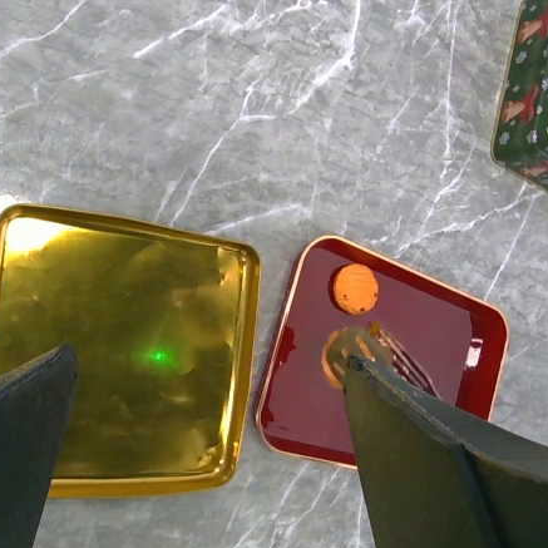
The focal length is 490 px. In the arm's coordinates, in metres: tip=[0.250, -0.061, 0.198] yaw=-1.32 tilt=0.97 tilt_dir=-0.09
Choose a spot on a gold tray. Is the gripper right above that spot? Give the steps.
Gold tray: pixel (118, 345)
Where the gripper would land: (94, 331)
Error right in the picture ≈ 0.016 m
Error up in the picture ≈ -0.009 m
Picture right, in the arm's axes = (cos(yaw), sin(yaw)) = (cos(-1.32), sin(-1.32)) = (0.248, -0.969)
Picture up, in the arm's axes = (-sin(yaw), cos(yaw)) = (0.969, 0.248)
Move = error right × picture right + error up × picture up = 0.016 × (0.248, -0.969) + (-0.009) × (0.969, 0.248) = (-0.005, -0.018) m
Target = tip + move = (0.250, -0.061) + (-0.005, -0.018) = (0.245, -0.079) m
Distance to move = √((-0.005)² + (-0.018)²) = 0.019 m
Lined up (within 0.02 m)? 0.019 < 0.02, so yes
